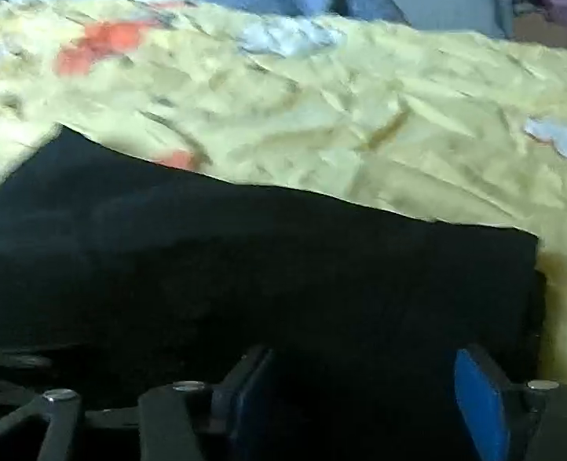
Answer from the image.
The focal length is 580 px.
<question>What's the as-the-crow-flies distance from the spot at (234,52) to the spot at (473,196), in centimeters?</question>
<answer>29.2 cm</answer>
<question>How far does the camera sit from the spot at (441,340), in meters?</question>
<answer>0.176 m</answer>
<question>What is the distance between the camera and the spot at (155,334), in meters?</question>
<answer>0.193 m</answer>
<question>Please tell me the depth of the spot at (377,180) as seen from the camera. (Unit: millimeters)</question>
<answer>298 mm</answer>
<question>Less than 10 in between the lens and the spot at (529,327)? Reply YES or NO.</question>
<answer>YES</answer>
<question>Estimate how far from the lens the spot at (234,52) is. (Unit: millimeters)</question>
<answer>500 mm</answer>
